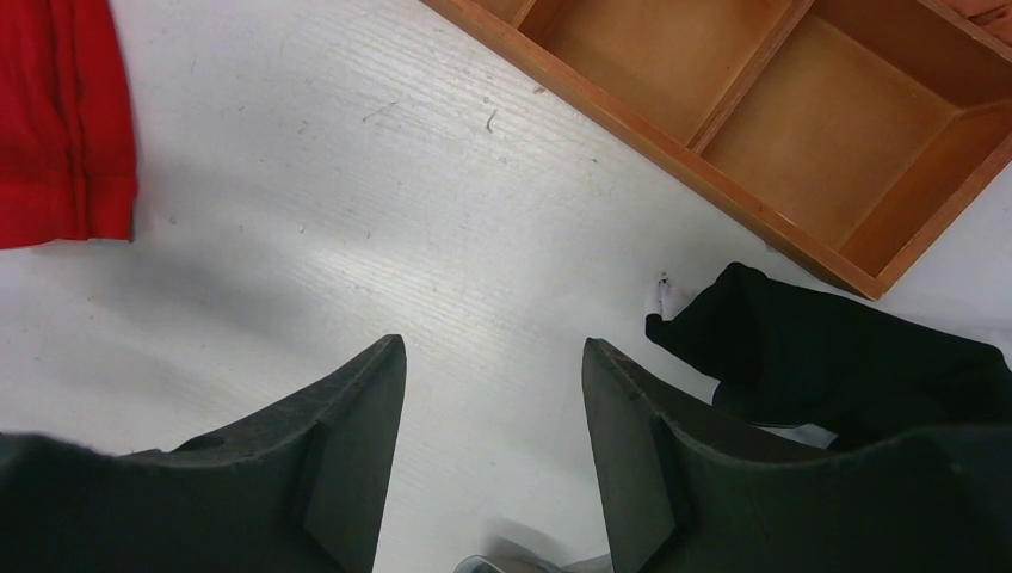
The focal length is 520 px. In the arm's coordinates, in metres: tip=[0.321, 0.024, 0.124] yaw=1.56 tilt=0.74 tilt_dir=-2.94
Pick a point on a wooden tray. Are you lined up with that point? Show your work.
Wooden tray: at (820, 108)
Spot straight below the gripper: (537, 288)
Error right in the picture ≈ 0.124 m
Error up in the picture ≈ 0.085 m
Picture right, in the arm's axes = (cos(yaw), sin(yaw)) = (cos(1.56), sin(1.56)) = (0.011, 1.000)
Picture up, in the arm's axes = (-sin(yaw), cos(yaw)) = (-1.000, 0.011)
Move = error right × picture right + error up × picture up = 0.124 × (0.011, 1.000) + 0.085 × (-1.000, 0.011) = (-0.084, 0.125) m
Goal = tip + move = (0.321, 0.024) + (-0.084, 0.125) = (0.237, 0.149) m
Distance to move = √((-0.084)² + 0.125²) = 0.151 m
Lined up (within 0.02 m)? 0.151 ≥ 0.02, so no
